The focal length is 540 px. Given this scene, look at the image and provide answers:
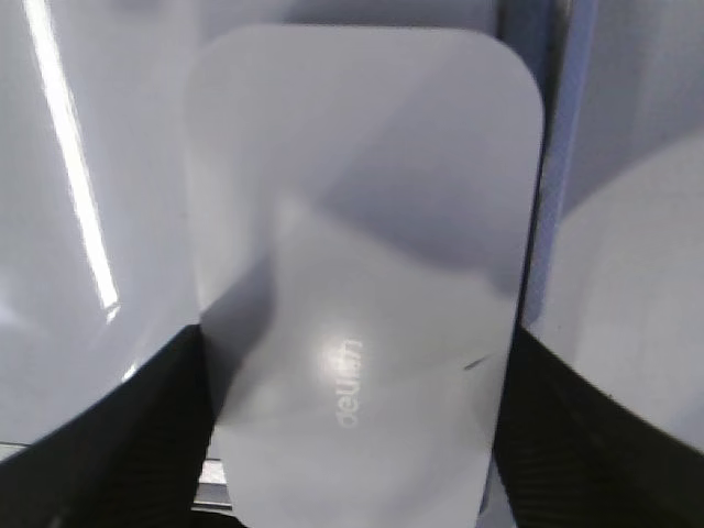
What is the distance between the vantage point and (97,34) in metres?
0.118

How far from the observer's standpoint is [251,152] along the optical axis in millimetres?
93

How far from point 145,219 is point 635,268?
4.93 inches

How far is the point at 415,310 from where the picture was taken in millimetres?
99

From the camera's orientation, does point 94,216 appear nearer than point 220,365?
No

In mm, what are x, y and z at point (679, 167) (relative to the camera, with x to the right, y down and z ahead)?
(75, -18, 125)

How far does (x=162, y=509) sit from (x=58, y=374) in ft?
0.322

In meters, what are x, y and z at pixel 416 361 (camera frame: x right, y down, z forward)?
(0.012, 0.023, 0.104)

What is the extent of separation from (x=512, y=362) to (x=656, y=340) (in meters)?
0.071

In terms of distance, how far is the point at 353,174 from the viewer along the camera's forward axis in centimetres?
9.2

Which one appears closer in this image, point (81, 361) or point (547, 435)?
point (547, 435)

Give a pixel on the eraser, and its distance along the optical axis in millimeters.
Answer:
(363,220), 94 millimeters

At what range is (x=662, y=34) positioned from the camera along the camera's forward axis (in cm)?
11.2

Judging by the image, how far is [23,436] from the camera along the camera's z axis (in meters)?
0.178

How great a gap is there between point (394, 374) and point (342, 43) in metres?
0.061

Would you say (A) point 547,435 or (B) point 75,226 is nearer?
(A) point 547,435

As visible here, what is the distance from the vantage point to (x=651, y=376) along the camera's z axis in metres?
0.155

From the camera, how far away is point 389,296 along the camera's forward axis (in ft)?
0.322
